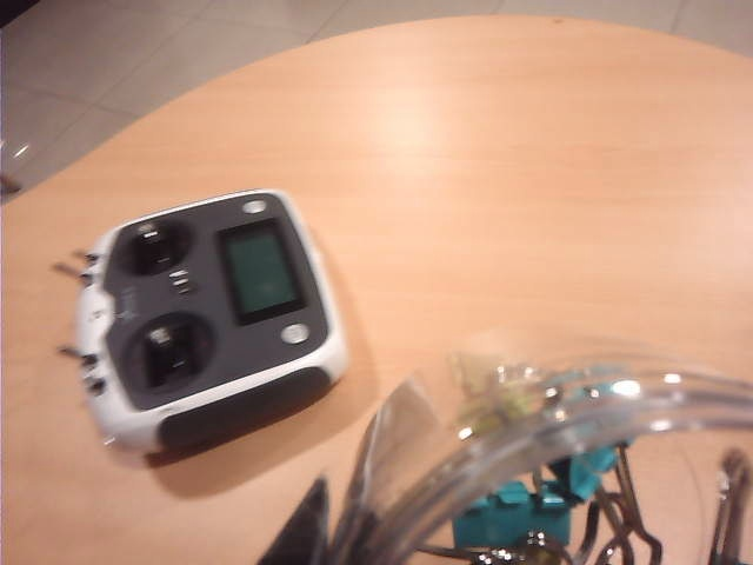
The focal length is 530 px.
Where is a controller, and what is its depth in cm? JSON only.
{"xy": [206, 311], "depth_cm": 32.7}
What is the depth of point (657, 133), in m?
0.432
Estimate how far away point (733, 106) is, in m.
0.437
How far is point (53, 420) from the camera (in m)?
0.356
